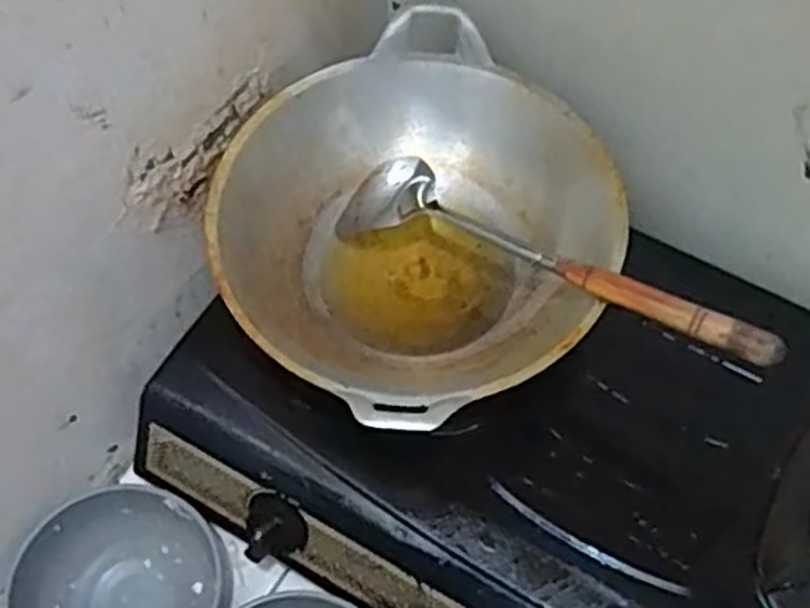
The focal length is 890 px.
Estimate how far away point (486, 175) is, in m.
0.62
